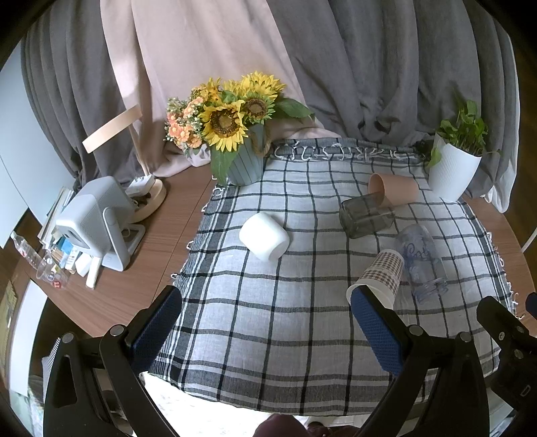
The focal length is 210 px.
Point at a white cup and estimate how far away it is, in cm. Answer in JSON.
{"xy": [265, 238], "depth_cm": 32.6}
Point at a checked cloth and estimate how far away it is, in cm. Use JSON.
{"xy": [260, 335], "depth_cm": 27.3}
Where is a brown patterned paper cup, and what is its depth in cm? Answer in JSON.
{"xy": [381, 276], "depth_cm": 23.7}
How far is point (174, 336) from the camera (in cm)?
28.4
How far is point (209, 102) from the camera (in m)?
0.314
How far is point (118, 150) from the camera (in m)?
0.618
